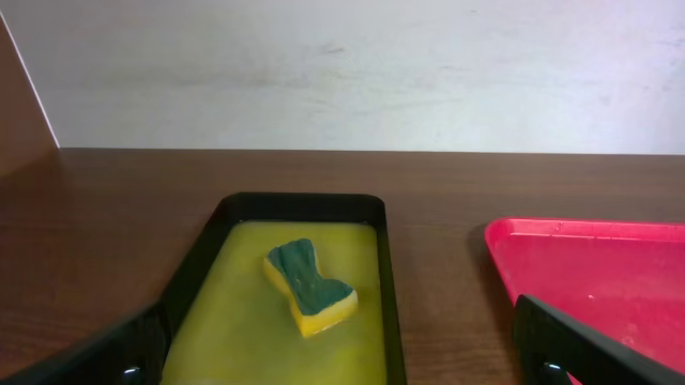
whats the distance gripper tips -> the sponge at pixel (322, 297)
[A] 199 mm [B] 140 mm
[A]
Determine how far the end effector tips are from the red tray at pixel (600, 267).
[A] 182 mm [B] 786 mm [C] 378 mm [D] 1636 mm
[C]
